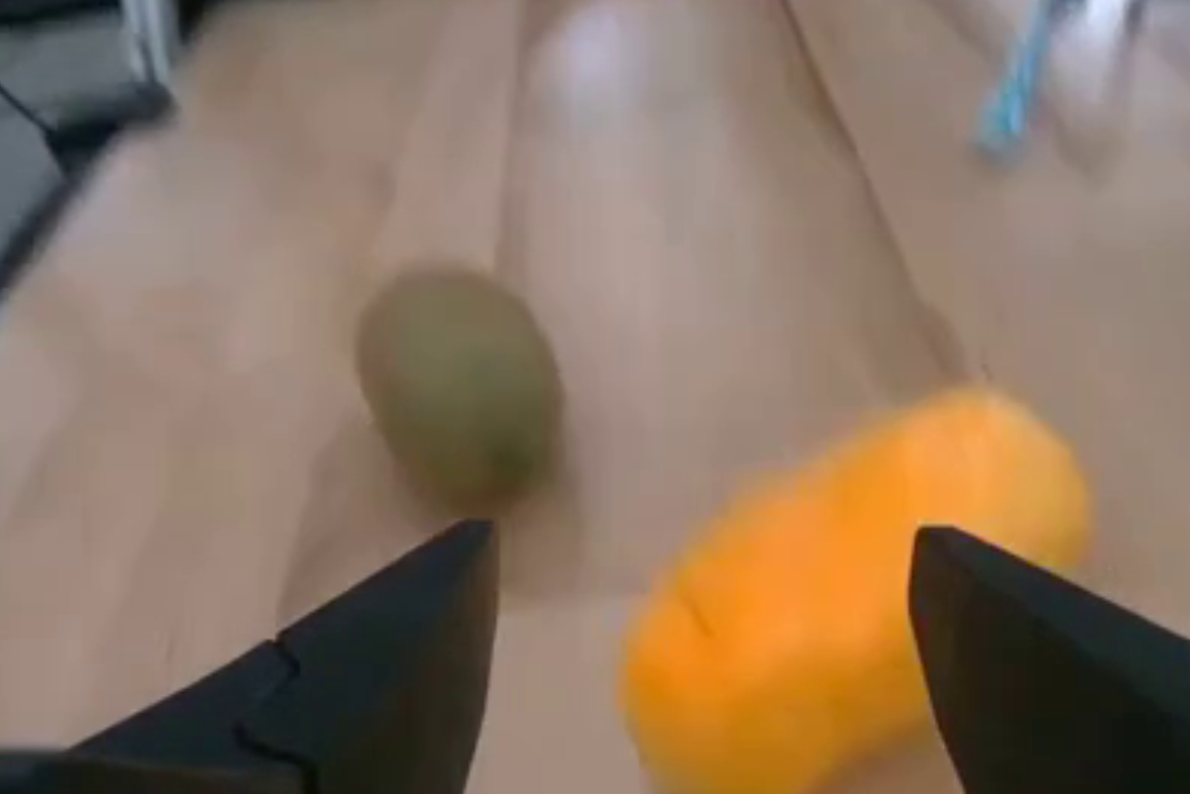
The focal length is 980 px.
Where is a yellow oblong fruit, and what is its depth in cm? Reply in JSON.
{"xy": [770, 686], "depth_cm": 16.4}
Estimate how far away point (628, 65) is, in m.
0.46
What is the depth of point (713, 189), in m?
0.37
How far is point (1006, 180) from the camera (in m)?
0.35
